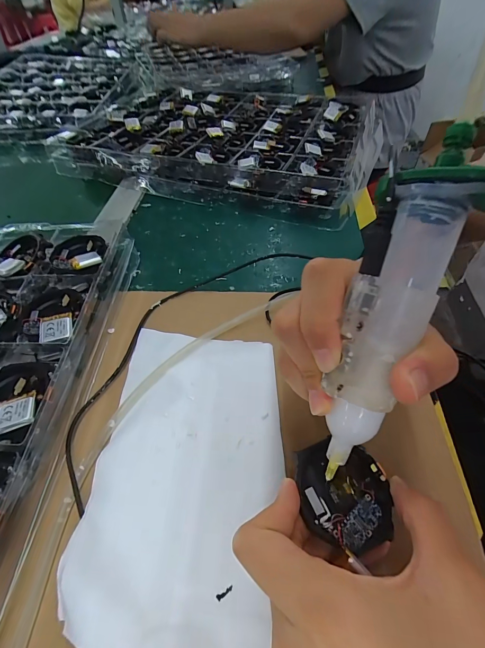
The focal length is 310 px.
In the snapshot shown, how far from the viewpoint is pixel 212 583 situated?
0.517 feet

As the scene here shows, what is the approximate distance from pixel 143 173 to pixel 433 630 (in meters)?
0.477

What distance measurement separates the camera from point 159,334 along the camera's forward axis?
26.1 cm

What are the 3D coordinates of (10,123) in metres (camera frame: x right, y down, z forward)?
(-0.418, -0.360, 0.558)

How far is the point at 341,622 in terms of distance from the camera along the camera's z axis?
100 mm

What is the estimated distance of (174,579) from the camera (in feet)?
0.518

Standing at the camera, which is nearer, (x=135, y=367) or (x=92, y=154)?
(x=135, y=367)

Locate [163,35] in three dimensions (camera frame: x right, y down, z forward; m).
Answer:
(-0.184, -0.676, 0.726)

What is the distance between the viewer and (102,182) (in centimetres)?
45.8

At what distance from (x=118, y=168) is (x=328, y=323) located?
418 mm

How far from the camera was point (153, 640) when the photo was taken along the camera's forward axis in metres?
0.143

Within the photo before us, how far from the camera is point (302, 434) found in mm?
208

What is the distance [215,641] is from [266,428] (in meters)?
0.102

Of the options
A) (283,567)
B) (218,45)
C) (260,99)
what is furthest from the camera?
(218,45)

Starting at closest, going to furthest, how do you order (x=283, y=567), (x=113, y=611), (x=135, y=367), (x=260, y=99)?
1. (x=283, y=567)
2. (x=113, y=611)
3. (x=135, y=367)
4. (x=260, y=99)

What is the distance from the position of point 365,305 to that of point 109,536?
17.6cm

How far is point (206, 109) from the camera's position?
0.508 metres

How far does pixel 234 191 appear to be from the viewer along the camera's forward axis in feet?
1.250

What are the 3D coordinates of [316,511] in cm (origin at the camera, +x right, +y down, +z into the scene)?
(3.7, 9.5, 15.6)

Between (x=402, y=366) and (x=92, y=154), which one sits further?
(x=92, y=154)

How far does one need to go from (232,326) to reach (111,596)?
0.179 metres

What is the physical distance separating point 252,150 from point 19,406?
0.382 meters

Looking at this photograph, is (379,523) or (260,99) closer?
(379,523)
